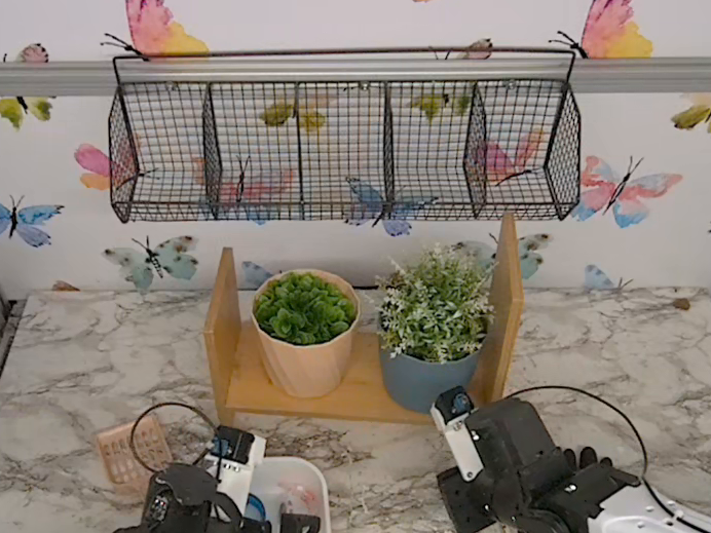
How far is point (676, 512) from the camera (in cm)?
57.9
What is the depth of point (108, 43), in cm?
94.7
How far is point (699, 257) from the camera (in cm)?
120.0
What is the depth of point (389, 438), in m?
1.072
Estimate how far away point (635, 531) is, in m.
0.589
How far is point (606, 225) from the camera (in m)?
1.171
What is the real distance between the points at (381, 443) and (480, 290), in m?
0.270
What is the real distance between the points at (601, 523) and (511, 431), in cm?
11.3
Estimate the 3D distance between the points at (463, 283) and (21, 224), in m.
0.668
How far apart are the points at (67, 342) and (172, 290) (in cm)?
18.3
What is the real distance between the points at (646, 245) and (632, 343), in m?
0.149
